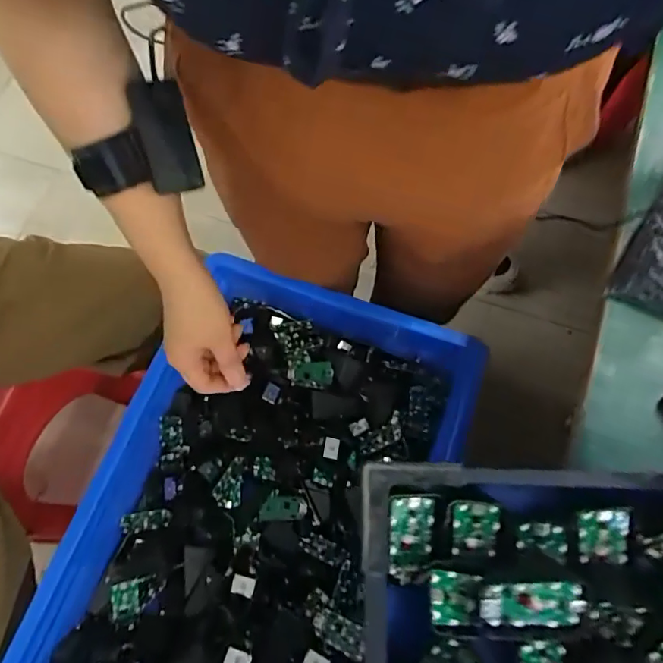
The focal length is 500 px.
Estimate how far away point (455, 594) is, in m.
0.33
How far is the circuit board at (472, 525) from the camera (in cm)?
36.4
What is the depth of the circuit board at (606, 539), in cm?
35.7
